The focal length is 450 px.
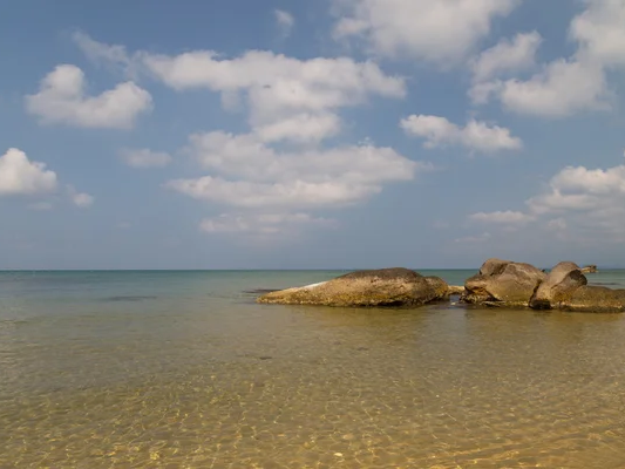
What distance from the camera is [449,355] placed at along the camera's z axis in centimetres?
1298

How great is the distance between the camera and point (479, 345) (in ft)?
47.9

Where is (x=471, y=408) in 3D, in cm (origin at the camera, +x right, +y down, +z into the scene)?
(299, 327, 835)

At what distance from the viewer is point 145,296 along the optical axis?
132ft

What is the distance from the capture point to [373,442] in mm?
6908

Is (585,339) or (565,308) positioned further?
(565,308)

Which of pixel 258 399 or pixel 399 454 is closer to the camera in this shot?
pixel 399 454

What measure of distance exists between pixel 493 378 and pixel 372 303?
55.5ft

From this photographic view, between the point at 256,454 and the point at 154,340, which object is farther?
the point at 154,340

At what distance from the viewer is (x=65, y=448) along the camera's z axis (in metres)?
6.83

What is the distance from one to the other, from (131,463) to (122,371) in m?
5.74

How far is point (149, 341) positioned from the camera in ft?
52.0

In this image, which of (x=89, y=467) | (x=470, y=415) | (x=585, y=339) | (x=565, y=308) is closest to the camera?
(x=89, y=467)

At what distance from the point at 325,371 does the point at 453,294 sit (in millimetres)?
27999

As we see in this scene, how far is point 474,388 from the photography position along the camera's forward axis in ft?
31.5

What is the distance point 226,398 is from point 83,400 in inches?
113

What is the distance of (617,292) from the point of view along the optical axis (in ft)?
83.7

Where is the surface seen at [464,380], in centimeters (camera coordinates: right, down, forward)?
(351, 337, 1026)

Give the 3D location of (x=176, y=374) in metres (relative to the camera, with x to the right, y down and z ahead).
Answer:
(-3.37, 3.49, 11.23)

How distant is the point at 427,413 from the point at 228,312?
18.8 meters

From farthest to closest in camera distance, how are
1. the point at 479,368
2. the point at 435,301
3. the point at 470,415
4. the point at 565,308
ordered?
the point at 435,301 → the point at 565,308 → the point at 479,368 → the point at 470,415

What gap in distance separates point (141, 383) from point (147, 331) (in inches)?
334

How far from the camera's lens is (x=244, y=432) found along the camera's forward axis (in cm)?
745
